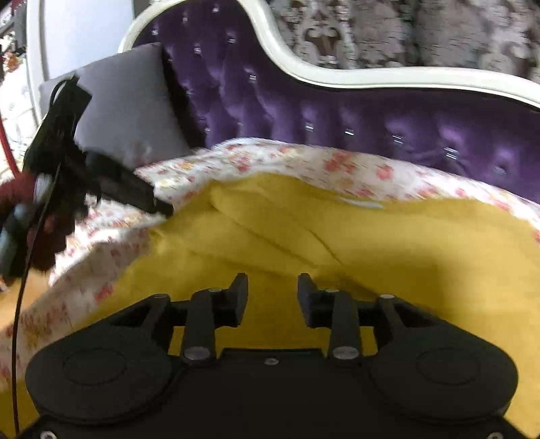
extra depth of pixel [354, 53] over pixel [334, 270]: 220mm
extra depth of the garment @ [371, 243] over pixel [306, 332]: 65mm
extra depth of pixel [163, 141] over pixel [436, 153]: 205mm
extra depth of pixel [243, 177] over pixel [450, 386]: 353mm
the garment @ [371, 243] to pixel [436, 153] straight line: 227mm
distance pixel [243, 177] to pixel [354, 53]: 355mm
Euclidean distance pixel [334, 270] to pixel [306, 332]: 62mm
